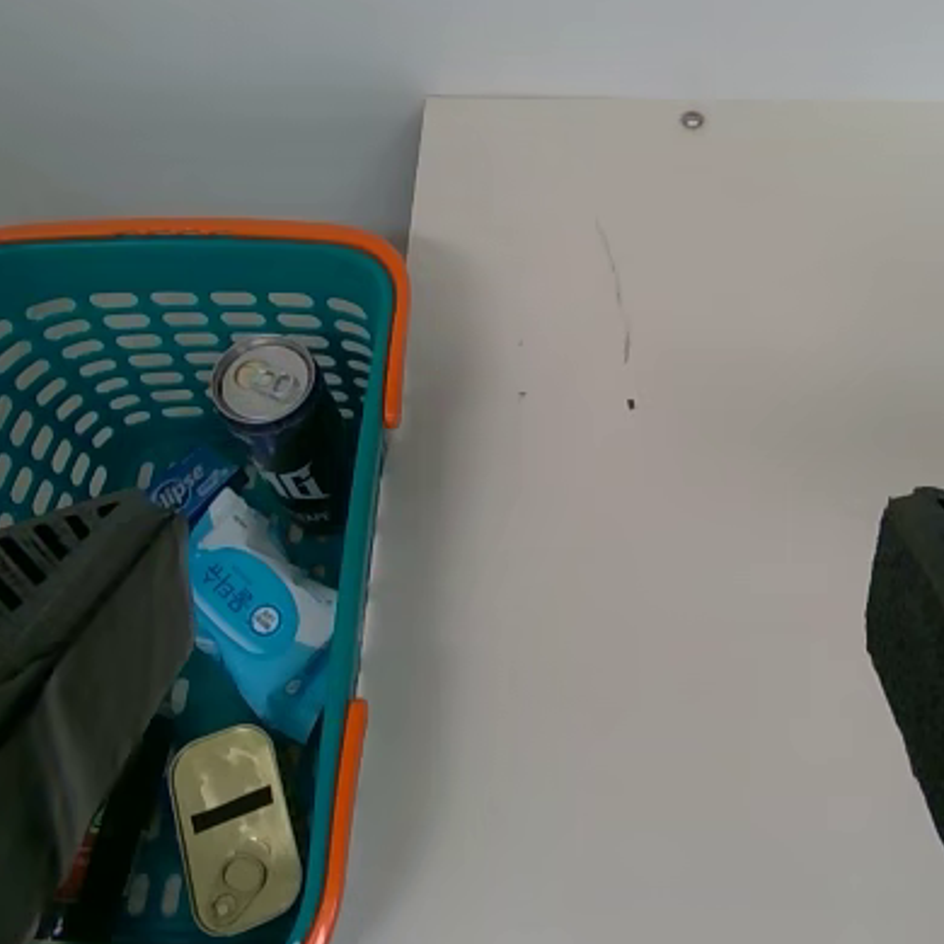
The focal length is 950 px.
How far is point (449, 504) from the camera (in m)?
0.48
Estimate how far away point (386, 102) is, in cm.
60.3
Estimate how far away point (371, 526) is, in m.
0.43
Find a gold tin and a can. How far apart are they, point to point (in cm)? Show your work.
Gold tin: pixel (236, 829), depth ≈ 48.9 cm
Can: pixel (281, 427), depth ≈ 48.7 cm
Offset in the image plane ≈ 21.1 cm
Depth offset = 48.9 − 48.7 = 0.2 cm
Total distance = √(offset in the image plane² + depth offset²) = √(21.1² + 0.2²) = 21.1 cm
